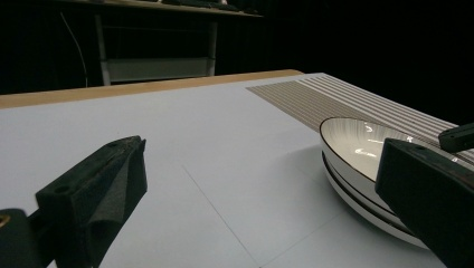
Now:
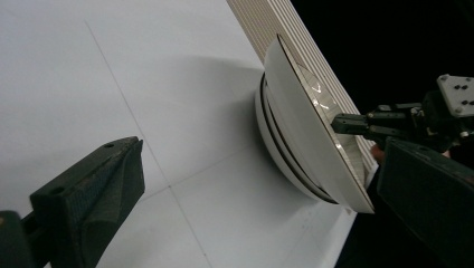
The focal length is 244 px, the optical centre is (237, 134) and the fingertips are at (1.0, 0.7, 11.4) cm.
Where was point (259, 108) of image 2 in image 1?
[329, 176]
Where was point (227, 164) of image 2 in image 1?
[317, 235]
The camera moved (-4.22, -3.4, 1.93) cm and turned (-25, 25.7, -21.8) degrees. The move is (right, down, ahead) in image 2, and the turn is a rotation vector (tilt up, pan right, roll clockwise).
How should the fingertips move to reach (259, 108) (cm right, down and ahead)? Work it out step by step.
In image 1: (329, 176)
Lens distortion: small
Without the rotation = (329, 176) rotated by (25, -25.7, 21.8) degrees = (216, 78)
Shift in x = 216 - 259 = -43 px
Pixels from centre = 216 - 237 = -21 px
Depth = (focal length × move right - pixels from centre × move ahead) / shift = (244 × (-4.22) - (-21) × 1.93) / (-43) = (-1029.68 - (-40.53)) / (-43) = -989.15 / (-43) = 23.0 cm
Right of the camera = (x - centre x) × depth / focal length = (259 - 237) × 23.0 / 244 = 2.1 cm
Down from the camera = (y - centre y) × depth / focal length = (108 - 134) × 23.0 / 244 = -2.5 cm
From the fingertips = (right, down, depth) - fingertips = (2.1, -2.5, 23.0) - (1.0, 0.7, 11.4) = (1.1, -3.2, 11.6) cm
Would closing now pinch that exact spot? no
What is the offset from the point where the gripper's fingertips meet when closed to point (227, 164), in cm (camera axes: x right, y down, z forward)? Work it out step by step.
In image 1: (317, 235)
Lens distortion: small
Without the rotation = (317, 235) rotated by (25, -25.7, 21.8) degrees = (184, 123)
Shift in x = 184 - 227 = -43 px
Pixels from centre = 184 - 237 = -53 px
Depth = (focal length × move right - pixels from centre × move ahead) / shift = (244 × (-4.22) - (-53) × 1.93) / (-43) = (-1029.68 - (-102.29)) / (-43) = -927.39 / (-43) = 21.6 cm
Right of the camera = (x - centre x) × depth / focal length = (227 - 237) × 21.6 / 244 = -0.9 cm
Down from the camera = (y - centre y) × depth / focal length = (164 - 134) × 21.6 / 244 = 2.7 cm
From the fingertips = (right, down, depth) - fingertips = (-0.9, 2.7, 21.6) - (1.0, 0.7, 11.4) = (-1.9, 2.0, 10.2) cm
Would closing now pinch that exact spot? no
